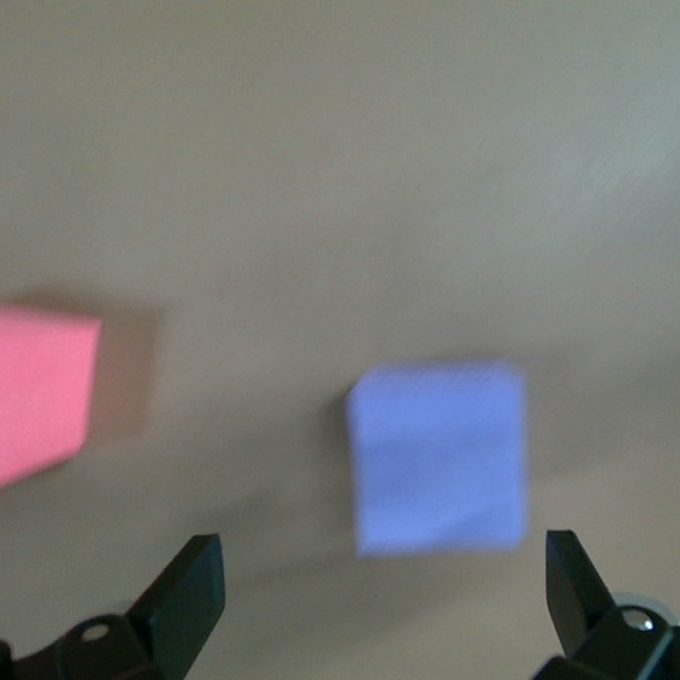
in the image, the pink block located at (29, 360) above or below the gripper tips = above
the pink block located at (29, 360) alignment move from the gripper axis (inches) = left by 6, then up by 2
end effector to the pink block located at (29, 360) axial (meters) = 0.06
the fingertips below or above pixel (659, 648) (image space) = above
